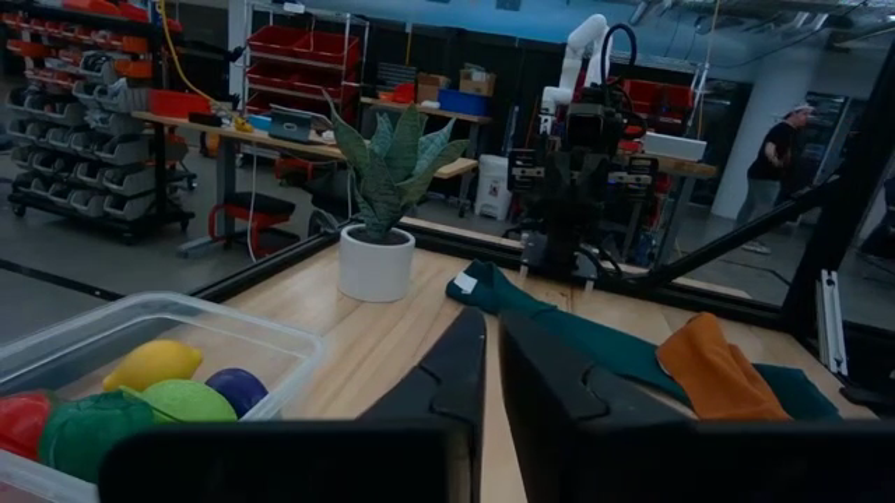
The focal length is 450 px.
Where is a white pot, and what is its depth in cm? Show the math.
Position in the image: (374, 264)
Edge pixels: (340, 259), (410, 269)
Apparent size = √((410 - 340)² + (269 - 259)²) = 71 px
Real size ≈ 9.1 cm
Depth = focal length · real size / apparent size = 450 · 9.1 / 71 = 57.7 cm
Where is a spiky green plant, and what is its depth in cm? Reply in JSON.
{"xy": [396, 162], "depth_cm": 55.1}
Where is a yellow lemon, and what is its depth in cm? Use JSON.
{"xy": [162, 361], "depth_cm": 33.6}
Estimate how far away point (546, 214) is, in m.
0.713
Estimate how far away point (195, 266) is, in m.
2.713
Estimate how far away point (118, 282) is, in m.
2.372
